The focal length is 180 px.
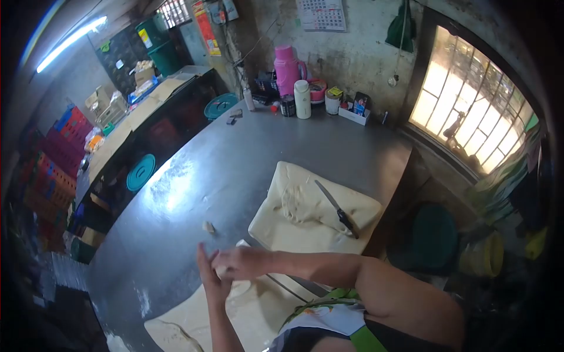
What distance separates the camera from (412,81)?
0.60 meters

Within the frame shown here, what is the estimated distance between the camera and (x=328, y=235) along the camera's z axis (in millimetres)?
651

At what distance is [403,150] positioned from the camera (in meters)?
0.86

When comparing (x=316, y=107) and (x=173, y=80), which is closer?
(x=316, y=107)

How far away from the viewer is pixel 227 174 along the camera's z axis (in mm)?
914

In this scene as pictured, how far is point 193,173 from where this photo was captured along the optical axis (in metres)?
0.95

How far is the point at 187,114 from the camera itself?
79.43 inches

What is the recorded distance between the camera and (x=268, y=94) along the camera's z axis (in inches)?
47.18

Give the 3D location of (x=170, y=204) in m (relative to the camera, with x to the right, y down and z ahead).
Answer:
(-0.581, 0.141, 0.858)

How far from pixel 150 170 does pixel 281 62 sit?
1.51 m

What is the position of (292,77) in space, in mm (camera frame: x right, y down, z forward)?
(99, -627, 992)

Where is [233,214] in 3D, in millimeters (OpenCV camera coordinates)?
(-193, 162, 789)

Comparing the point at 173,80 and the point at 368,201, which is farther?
the point at 173,80

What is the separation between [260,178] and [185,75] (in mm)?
1988

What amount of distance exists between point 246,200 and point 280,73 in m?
0.77

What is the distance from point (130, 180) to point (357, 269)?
2058 mm

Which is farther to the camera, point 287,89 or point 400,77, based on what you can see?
point 287,89

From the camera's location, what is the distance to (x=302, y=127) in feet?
3.43

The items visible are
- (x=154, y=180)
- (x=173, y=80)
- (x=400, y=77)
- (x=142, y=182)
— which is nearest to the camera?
(x=400, y=77)

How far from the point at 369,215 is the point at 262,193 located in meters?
0.47

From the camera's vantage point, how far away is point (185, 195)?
0.87m

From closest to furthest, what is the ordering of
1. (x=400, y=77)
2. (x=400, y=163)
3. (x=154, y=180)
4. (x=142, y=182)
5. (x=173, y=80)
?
(x=400, y=77), (x=400, y=163), (x=154, y=180), (x=142, y=182), (x=173, y=80)

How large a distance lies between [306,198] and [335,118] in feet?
1.96
